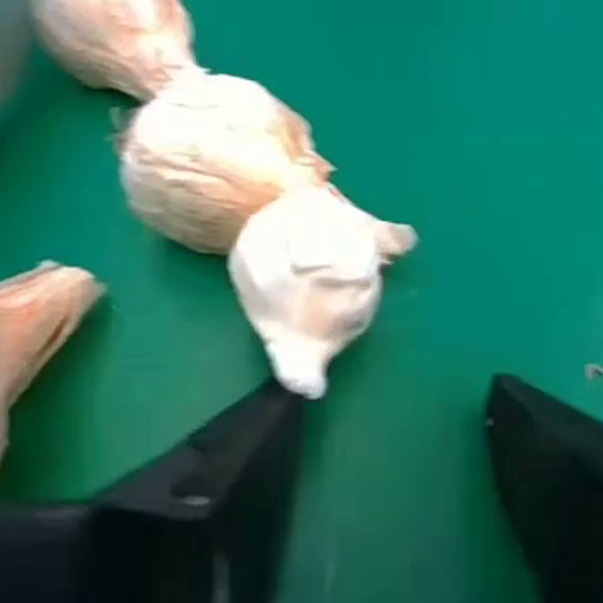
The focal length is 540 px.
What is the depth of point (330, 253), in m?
0.096
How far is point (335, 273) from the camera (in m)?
0.096
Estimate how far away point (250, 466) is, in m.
0.073
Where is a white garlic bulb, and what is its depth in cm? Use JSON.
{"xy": [119, 41], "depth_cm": 15.4}
